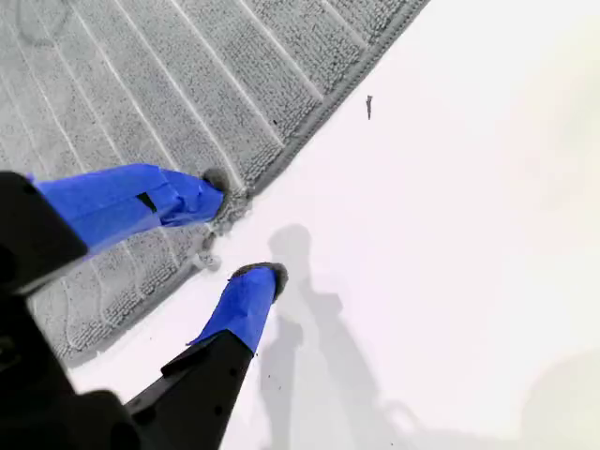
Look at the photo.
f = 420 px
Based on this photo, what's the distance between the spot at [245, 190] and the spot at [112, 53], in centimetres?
12.8

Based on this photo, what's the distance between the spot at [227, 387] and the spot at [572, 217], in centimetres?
11.6

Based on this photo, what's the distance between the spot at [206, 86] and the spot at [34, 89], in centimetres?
14.8

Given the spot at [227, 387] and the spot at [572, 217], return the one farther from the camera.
spot at [572, 217]

